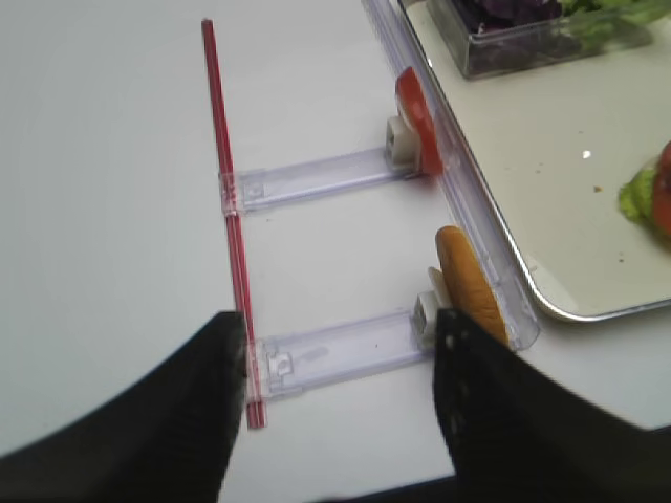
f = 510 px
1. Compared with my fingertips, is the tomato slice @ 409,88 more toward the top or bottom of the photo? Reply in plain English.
The tomato slice @ 409,88 is closer to the top edge than the fingertips.
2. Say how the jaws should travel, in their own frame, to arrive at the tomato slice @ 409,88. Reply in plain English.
Move the gripper 54 mm to the right, 29 mm up and 275 mm forward.
